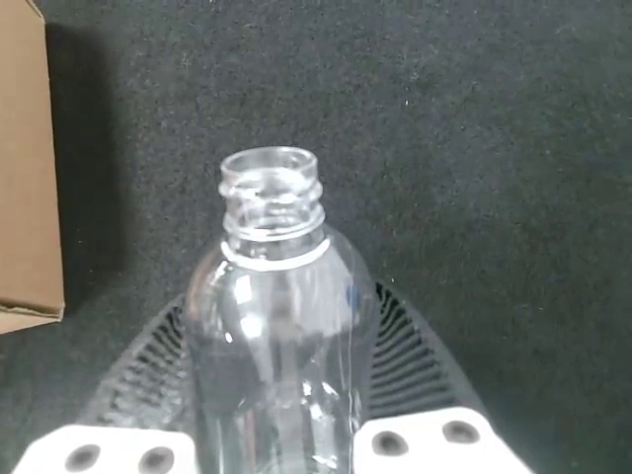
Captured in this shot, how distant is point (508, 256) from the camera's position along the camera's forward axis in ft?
0.57

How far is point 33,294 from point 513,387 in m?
0.17

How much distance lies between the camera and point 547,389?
160mm

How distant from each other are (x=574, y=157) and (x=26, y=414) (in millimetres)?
237

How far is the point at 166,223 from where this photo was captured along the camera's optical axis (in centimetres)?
18.6

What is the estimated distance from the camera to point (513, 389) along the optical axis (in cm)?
16.1

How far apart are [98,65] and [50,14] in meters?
0.04

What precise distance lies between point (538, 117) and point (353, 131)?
0.08 m

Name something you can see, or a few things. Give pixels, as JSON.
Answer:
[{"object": "clear bottle", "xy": [276, 325]}]

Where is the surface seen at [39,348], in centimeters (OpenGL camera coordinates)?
(-10.6, -4.6, -17.8)

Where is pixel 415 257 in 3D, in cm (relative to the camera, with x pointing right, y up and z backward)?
(4.2, -1.0, -17.6)

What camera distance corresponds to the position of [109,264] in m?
0.18

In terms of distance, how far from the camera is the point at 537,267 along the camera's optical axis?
0.560 ft

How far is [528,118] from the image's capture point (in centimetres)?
18.7

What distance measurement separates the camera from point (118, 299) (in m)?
0.18
